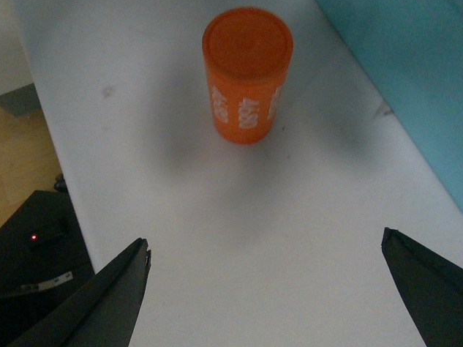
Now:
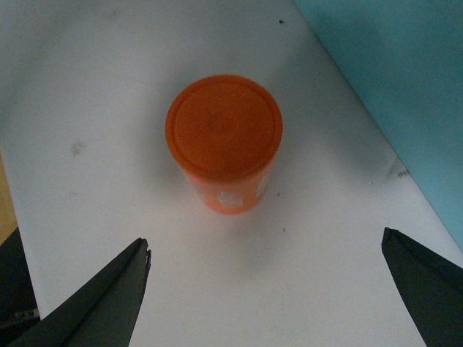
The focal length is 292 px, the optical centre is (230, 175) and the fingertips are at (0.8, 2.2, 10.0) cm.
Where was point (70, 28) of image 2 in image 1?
out of view
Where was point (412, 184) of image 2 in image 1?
[395, 121]
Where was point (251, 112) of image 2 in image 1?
[269, 33]
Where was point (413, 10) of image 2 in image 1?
out of view
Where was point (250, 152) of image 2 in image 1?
[268, 61]
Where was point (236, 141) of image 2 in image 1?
[257, 54]
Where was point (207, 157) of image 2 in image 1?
[235, 64]
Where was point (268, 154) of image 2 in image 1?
[282, 64]
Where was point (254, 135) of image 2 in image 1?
[271, 49]
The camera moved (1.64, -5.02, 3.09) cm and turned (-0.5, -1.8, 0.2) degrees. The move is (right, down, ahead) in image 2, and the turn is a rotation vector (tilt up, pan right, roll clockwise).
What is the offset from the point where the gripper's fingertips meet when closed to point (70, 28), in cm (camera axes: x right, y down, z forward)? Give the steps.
In image 1: out of view, so can't triangulate
Depth by eye ≈ 23.4 cm
Right of the camera = (x - centre x) × depth / focal length = (70 - 230) × 23.4 / 292 = -12.8 cm
Down from the camera = (y - centre y) × depth / focal length = (28 - 175) × 23.4 / 292 = -11.8 cm
From the fingertips = (right, down, depth) - fingertips = (-12.8, -11.8, 23.4) - (0.8, 2.2, 10.0) = (-13.6, -14.0, 13.4) cm
If I closed now, would that point be between the fingertips? no
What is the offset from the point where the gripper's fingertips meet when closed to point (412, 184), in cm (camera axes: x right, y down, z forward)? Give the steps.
In image 1: (395, 121)
Lens distortion: small
Without the rotation = (395, 121) rotated by (0.5, 1.8, -0.2) degrees = (407, 117)
Parallax in y = 117 - 184 = -67 px
Pixels from centre = 117 - 175 = -58 px
Depth = (focal length × move down - pixels from centre × move ahead) / parallax = (292 × (-5.02) - (-58) × 3.09) / (-67) = (-1465.84 - (-179.22)) / (-67) = -1286.62 / (-67) = 19.2 cm
Right of the camera ≈ 12.1 cm
Down from the camera ≈ 0.6 cm
From the fingertips = (right, down, depth) - fingertips = (12.1, 0.6, 19.2) - (0.8, 2.2, 10.0) = (11.3, -1.6, 9.2) cm
If I closed now, would that point be between the fingertips? no
